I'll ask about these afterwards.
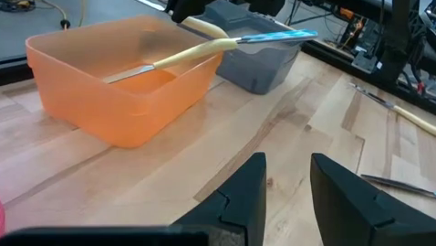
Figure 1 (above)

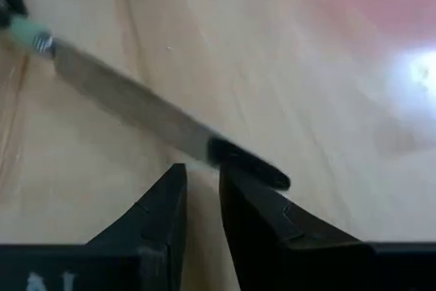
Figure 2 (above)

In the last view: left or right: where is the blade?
Left.

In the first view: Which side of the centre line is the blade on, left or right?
Right.

